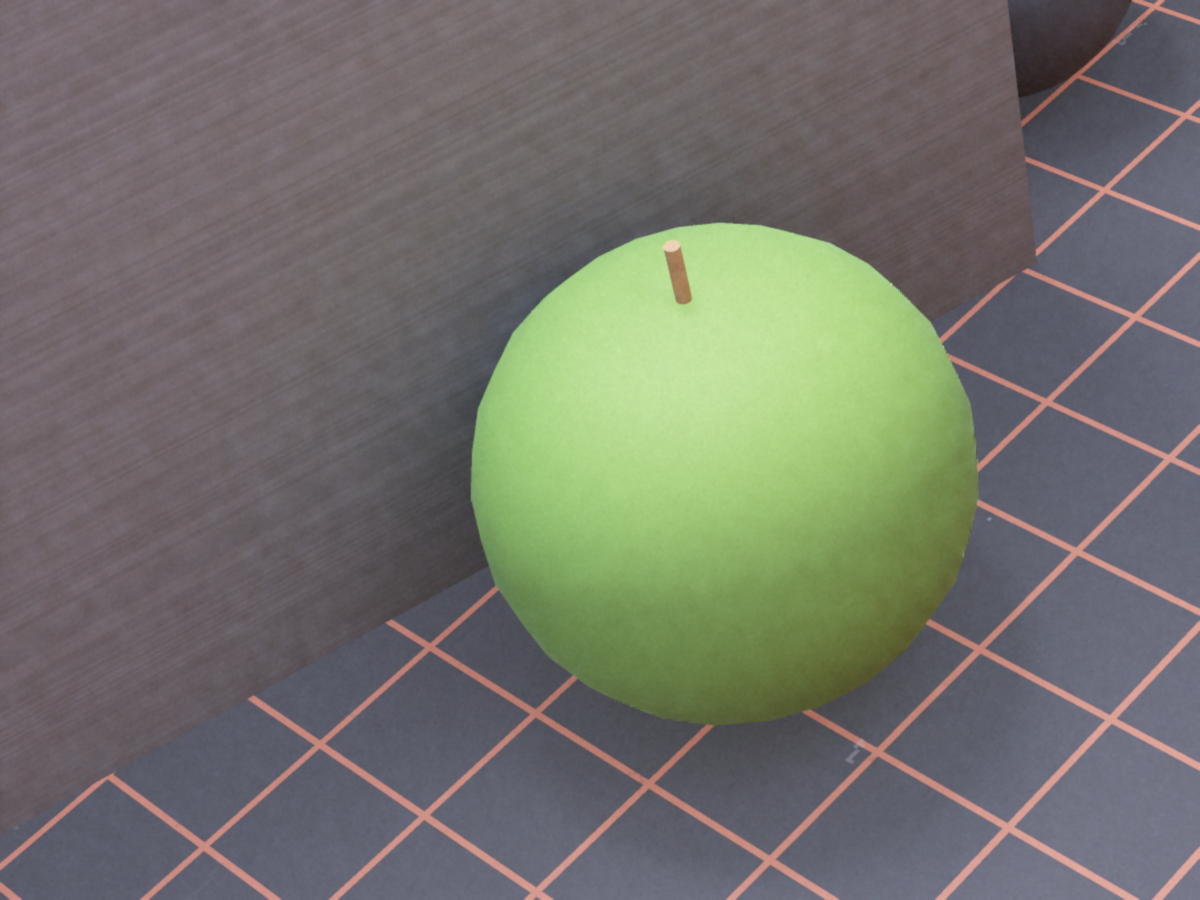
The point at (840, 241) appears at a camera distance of 47.8 cm.
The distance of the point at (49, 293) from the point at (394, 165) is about 5.6 cm.
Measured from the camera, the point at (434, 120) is 42.1 cm away.
